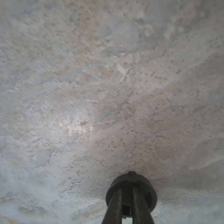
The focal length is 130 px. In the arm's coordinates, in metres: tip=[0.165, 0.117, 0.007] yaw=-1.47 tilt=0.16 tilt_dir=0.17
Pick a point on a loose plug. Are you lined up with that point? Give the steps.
Loose plug: at (130, 180)
Spot straight below the gripper: (127, 190)
Gap right in the picture ~ 0.002 m
Gap up in the picture ~ 0.012 m
Picture right, in the arm's axes = (cos(yaw), sin(yaw)) = (cos(-1.47), sin(-1.47)) = (0.101, -0.995)
Picture up, in the arm's axes = (-sin(yaw), cos(yaw)) = (0.995, 0.101)
Move = gap right * picture right + gap up * picture up = 0.002 * (0.101, -0.995) + 0.012 * (0.995, 0.101) = (0.012, -0.001) m
Goal = tip + move = (0.165, 0.117) + (0.012, -0.001) = (0.177, 0.116) m
Distance to move = sqrt(0.012**2 + (-0.001)**2) = 0.012 m
Lined up (within 0.02 m)? 0.012 < 0.02, so yes
